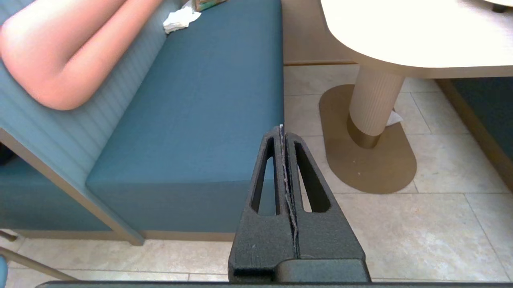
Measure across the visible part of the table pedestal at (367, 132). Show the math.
Actual span ≈ 48.1 cm
Opposite edges: (359, 73), (376, 193)
Apparent span = √((376 - 359)² + (193 - 73)²) = 121 px
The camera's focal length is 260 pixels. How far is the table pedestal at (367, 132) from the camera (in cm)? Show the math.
Depth = focal length × actual span / apparent span = 260 × 48.1 / 121 = 103.4 cm
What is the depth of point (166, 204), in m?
0.718
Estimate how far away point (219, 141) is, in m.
0.691
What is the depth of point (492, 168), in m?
1.065
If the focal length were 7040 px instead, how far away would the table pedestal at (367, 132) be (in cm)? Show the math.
Depth = focal length × actual span / apparent span = 7040 × 48.1 / 121 = 2798.5 cm
